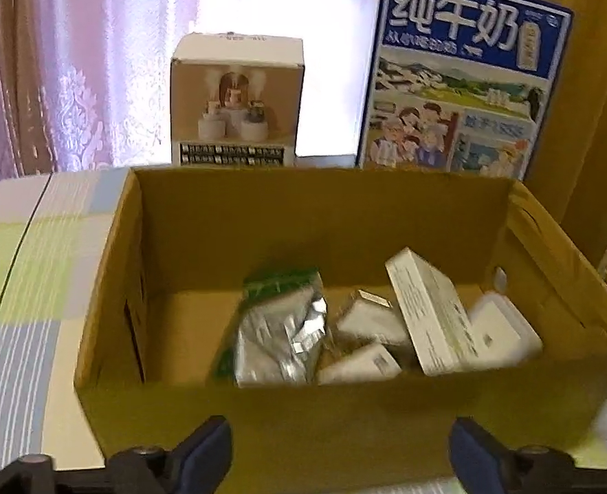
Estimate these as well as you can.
Prompt: What distance separates point (x=23, y=74) from the camera? Answer in a sentence.
Response: It's 120.9 centimeters away.

Prompt: Find the distance between point (x=114, y=54) and the camera. Tell me briefly.
Response: Around 128.0 centimeters.

Prompt: How far does point (x=200, y=390) lie from the point of view of this shot? Answer in a sentence.
Response: The camera is 22.0 centimeters from point (x=200, y=390).

Prompt: how far past point (x=236, y=488) is point (x=539, y=221), depth-wise
Tell me briefly.
Response: Roughly 9.8 centimeters farther from the camera.

